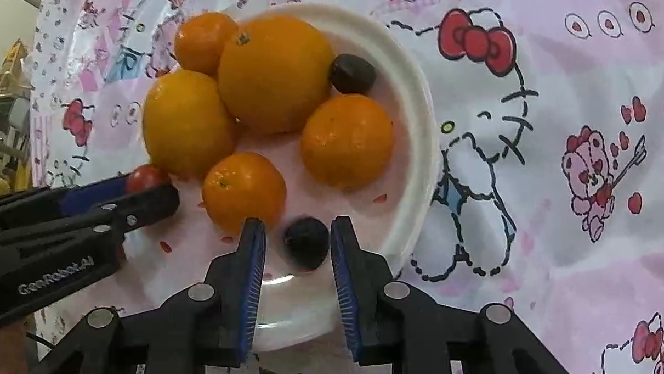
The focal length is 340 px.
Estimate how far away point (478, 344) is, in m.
0.060
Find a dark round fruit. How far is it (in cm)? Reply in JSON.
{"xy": [305, 241], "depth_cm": 14.1}
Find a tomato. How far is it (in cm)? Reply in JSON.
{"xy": [145, 177], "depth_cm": 18.2}
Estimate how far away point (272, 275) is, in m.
0.167
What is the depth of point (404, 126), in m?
0.147
